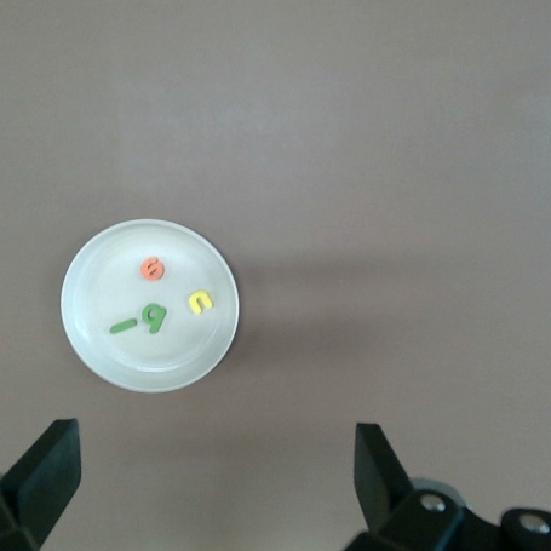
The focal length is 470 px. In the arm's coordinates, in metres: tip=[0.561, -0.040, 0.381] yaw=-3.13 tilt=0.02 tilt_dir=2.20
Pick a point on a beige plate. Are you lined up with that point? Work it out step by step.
Beige plate: at (92, 333)
Going straight down, the gripper lands at: (236, 270)
Gap right in the image ≈ -0.169 m
Gap up in the image ≈ -0.070 m
Image right, in the arm's axes = (cos(yaw), sin(yaw)) = (cos(-3.13), sin(-3.13)) = (-1.000, -0.012)
Image up, in the arm's axes = (-sin(yaw), cos(yaw)) = (0.012, -1.000)
Move = gap right * image right + gap up * image up = -0.169 * (-1.000, -0.012) + (-0.070) * (0.012, -1.000) = (0.168, 0.072) m
New position = tip + move = (0.561, -0.040) + (0.168, 0.072) = (0.729, 0.032) m
Length of the move = sqrt(0.168^2 + 0.072^2) = 0.183 m
Lined up (within 0.02 m)? 0.183 >= 0.02, so no
